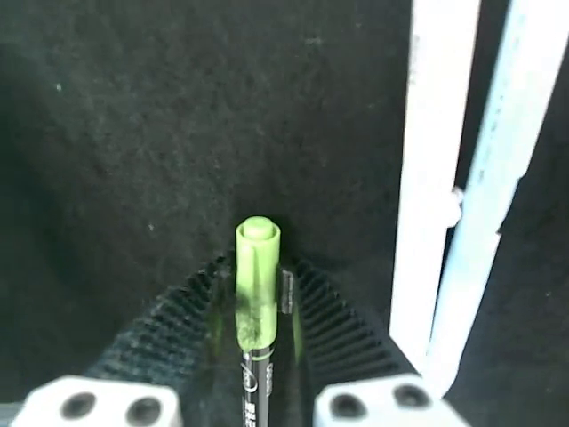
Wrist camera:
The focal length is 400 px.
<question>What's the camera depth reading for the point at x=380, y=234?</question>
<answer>In camera coordinates, the point at x=380, y=234 has a depth of 11.7 centimeters.</answer>
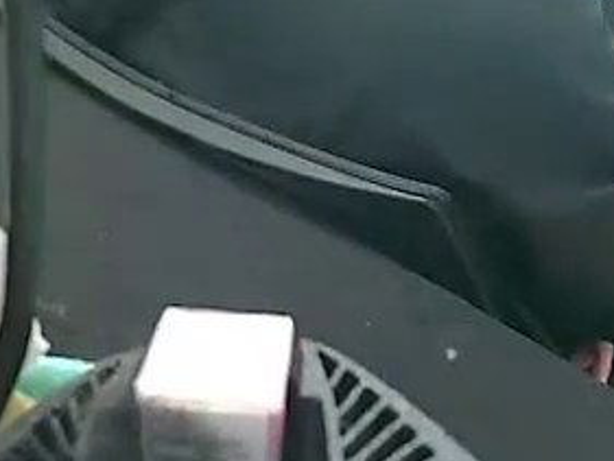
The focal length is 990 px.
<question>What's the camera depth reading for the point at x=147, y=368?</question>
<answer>In camera coordinates, the point at x=147, y=368 has a depth of 12.2 centimeters.</answer>
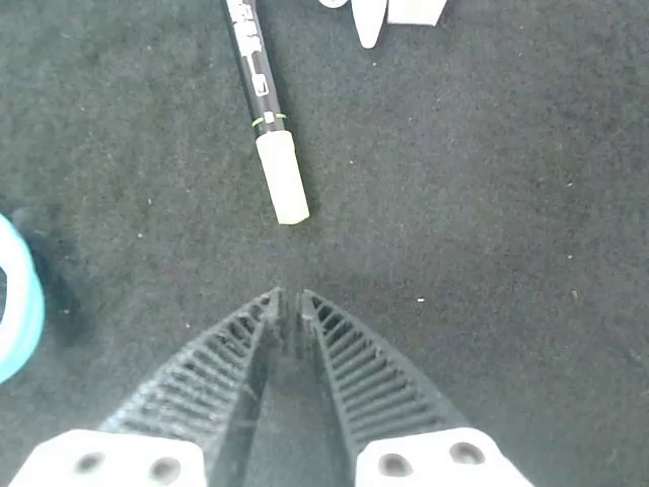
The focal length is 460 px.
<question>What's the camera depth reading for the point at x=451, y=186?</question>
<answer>In camera coordinates, the point at x=451, y=186 has a depth of 14.4 centimeters.</answer>
